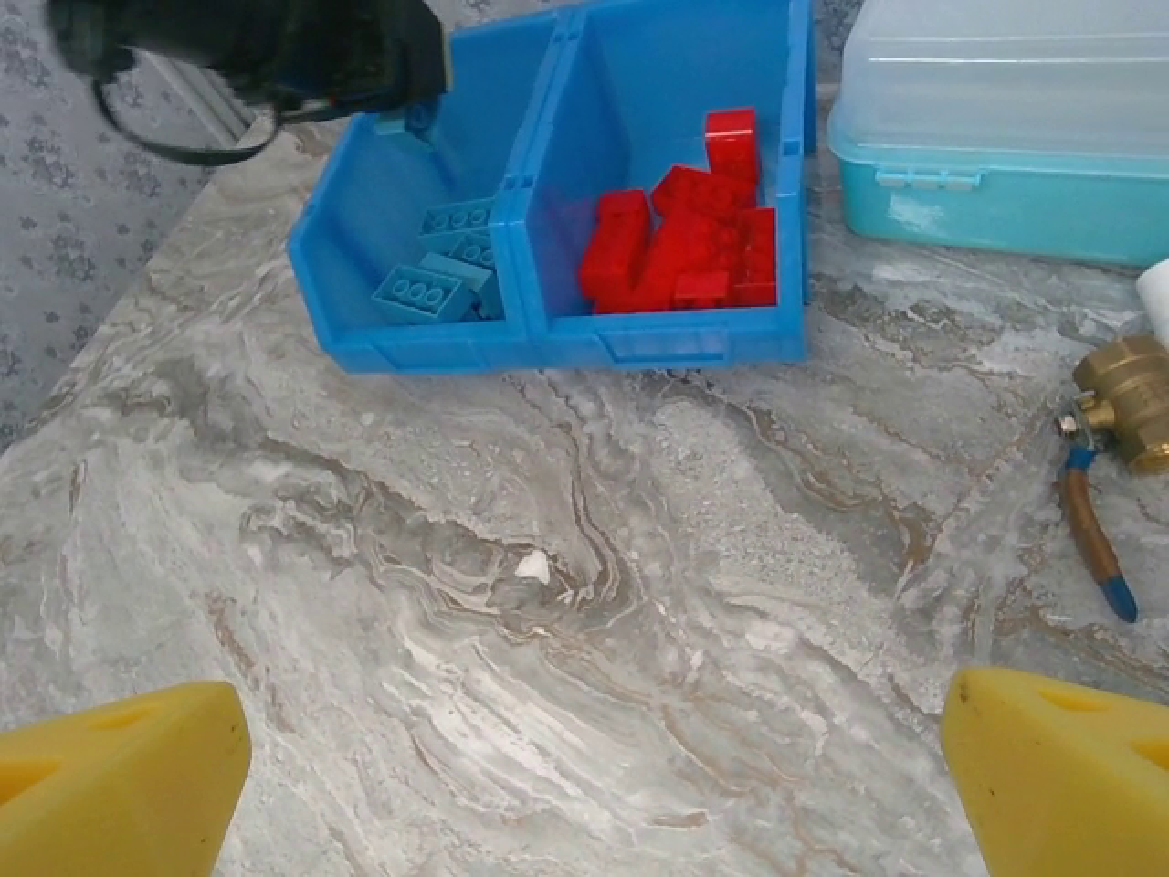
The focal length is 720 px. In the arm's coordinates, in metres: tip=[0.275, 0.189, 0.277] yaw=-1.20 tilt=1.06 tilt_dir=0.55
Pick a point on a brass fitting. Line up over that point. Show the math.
Brass fitting: pixel (1133, 402)
Spot straight below the gripper: (786, 849)
Gap right in the picture: about 0.182 m
Gap up in the picture: about 0.165 m
Picture right, in the arm's axes = (cos(yaw), sin(yaw)) = (cos(-1.20), sin(-1.20)) = (0.362, -0.932)
Picture up, in the arm's axes = (-sin(yaw), cos(yaw)) = (0.932, 0.362)
Move = gap right * picture right + gap up * picture up = 0.182 * (0.362, -0.932) + 0.165 * (0.932, 0.362) = (0.220, -0.110) m
Target = tip + move = (0.275, 0.189) + (0.220, -0.110) = (0.495, 0.079) m
Distance to move = sqrt(0.220^2 + (-0.110)^2) = 0.246 m
Lined up before the move (within 0.02 m)? 0.246 >= 0.02, so no
